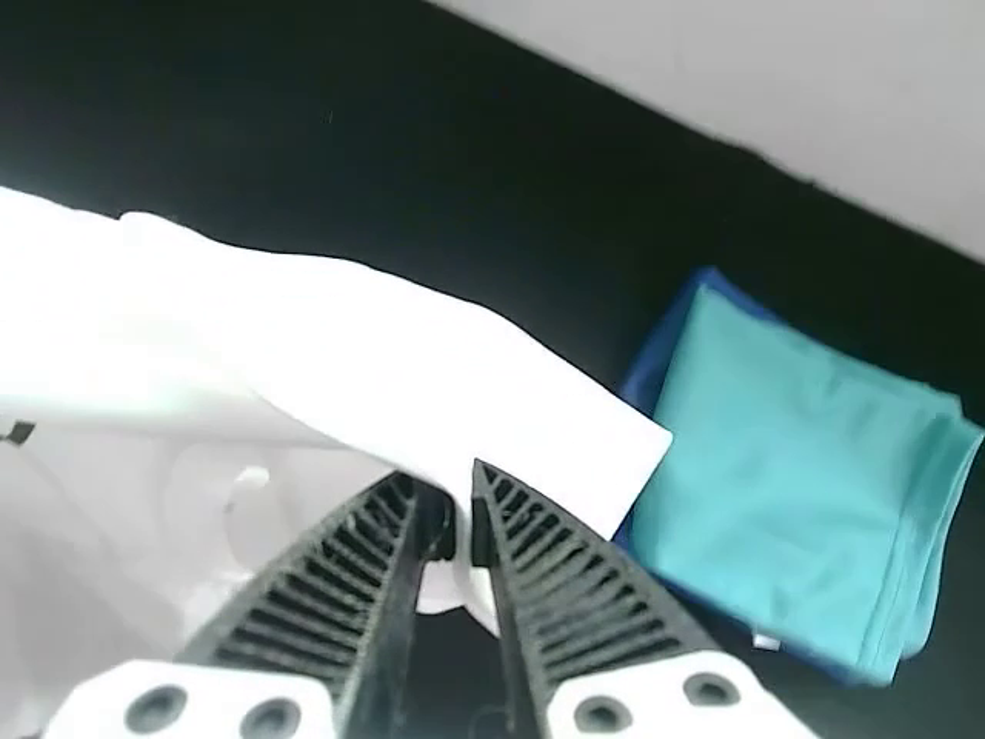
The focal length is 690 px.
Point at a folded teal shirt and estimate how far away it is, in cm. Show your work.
Pixel: (784, 464)
Edge pixels: (625, 400), (941, 566)
Span in the image = sqrt((941 - 625)^2 + (566 - 400)^2) = 357 px
Actual span ≈ 17.6 cm
Distance = focal length * actual span / span in the image = 690 * 17.6 / 357 = 34.0 cm
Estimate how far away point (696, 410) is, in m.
0.348
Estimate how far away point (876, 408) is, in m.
0.372
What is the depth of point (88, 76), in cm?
38.6
